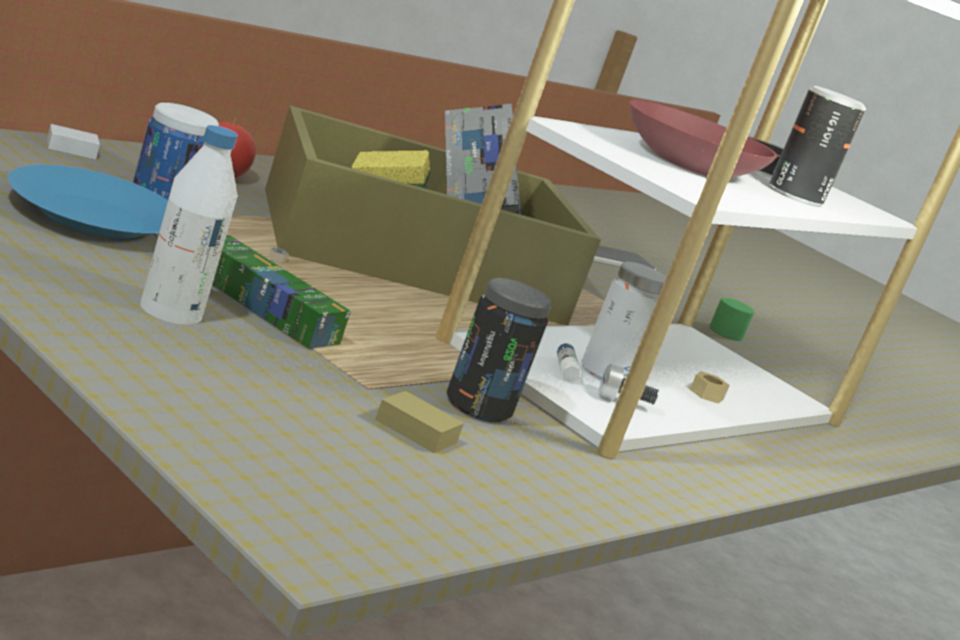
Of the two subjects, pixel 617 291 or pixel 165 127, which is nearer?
pixel 617 291

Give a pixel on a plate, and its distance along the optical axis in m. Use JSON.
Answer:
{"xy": [90, 200], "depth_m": 1.546}

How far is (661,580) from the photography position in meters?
2.915

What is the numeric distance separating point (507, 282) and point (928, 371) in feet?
3.463

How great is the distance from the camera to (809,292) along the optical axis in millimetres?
2387

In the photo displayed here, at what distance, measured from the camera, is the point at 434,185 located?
187.7 centimetres

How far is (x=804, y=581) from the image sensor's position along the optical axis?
3.157 metres

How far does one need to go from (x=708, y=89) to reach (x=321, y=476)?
303.7cm

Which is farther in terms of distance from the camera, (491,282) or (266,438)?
(491,282)

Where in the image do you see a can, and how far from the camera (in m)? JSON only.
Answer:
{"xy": [816, 146], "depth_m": 1.491}

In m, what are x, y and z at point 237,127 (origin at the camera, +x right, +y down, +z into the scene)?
(-0.323, -0.256, 1.806)

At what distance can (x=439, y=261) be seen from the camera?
5.429 feet

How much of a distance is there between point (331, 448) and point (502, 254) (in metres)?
0.554

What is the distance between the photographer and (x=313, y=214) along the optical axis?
1599 mm

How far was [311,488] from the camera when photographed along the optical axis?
3.587 ft

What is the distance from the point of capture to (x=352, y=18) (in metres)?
4.055

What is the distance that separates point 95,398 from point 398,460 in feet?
0.867

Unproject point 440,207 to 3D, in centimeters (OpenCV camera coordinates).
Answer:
(-4.7, -13.5, 162.8)

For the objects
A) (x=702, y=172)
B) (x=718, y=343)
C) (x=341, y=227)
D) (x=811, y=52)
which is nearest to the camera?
(x=702, y=172)
